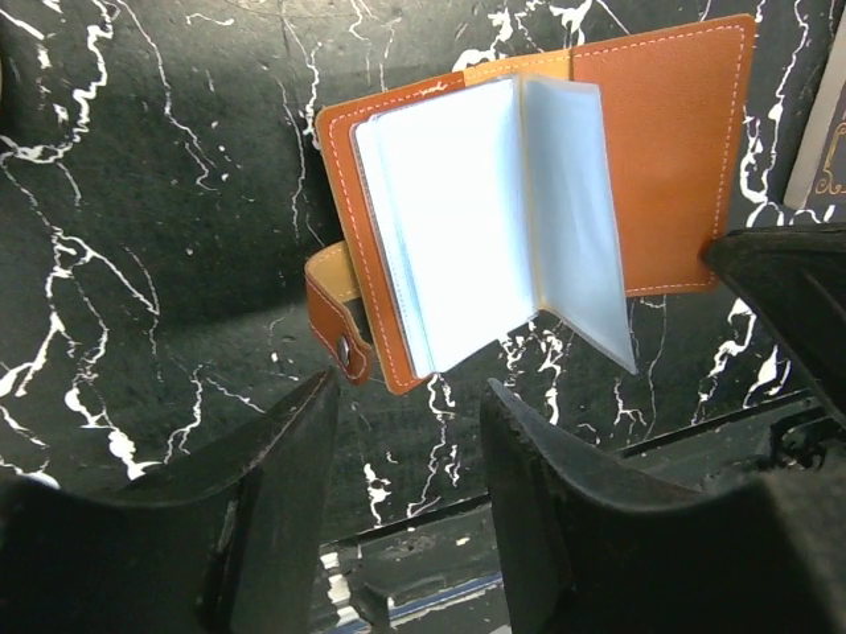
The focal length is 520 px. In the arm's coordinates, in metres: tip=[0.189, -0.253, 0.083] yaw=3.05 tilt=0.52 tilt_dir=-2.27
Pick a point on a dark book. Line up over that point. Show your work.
Dark book: at (817, 178)
Where the gripper would land: (380, 339)
Offset right in the picture ≈ 0.217 m
Offset up in the picture ≈ 0.038 m
Picture right, in the arm's axes = (cos(yaw), sin(yaw)) = (cos(3.05), sin(3.05)) = (-0.996, 0.091)
Picture up, in the arm's axes = (-sin(yaw), cos(yaw)) = (-0.091, -0.996)
Move = offset right × picture right + offset up × picture up = 0.217 × (-0.996, 0.091) + 0.038 × (-0.091, -0.996) = (-0.220, -0.018) m
New position = tip + move = (0.189, -0.253) + (-0.220, -0.018) = (-0.031, -0.271) m
Length of the move = √((-0.220)² + (-0.018)²) = 0.221 m
Lined up before the move (within 0.02 m)? 0.221 ≥ 0.02, so no
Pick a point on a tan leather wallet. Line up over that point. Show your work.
Tan leather wallet: at (674, 82)
Where the gripper would land: (380, 339)
Offset right in the picture ≈ 0.106 m
Offset up in the picture ≈ 0.079 m
Picture right, in the arm's axes = (cos(yaw), sin(yaw)) = (cos(3.05), sin(3.05)) = (-0.996, 0.091)
Picture up, in the arm's axes = (-sin(yaw), cos(yaw)) = (-0.091, -0.996)
Move = offset right × picture right + offset up × picture up = 0.106 × (-0.996, 0.091) + 0.079 × (-0.091, -0.996) = (-0.113, -0.069) m
New position = tip + move = (0.189, -0.253) + (-0.113, -0.069) = (0.076, -0.322) m
Length of the move = √((-0.113)² + (-0.069)²) = 0.132 m
Lined up before the move (within 0.02 m)? 0.132 ≥ 0.02, so no
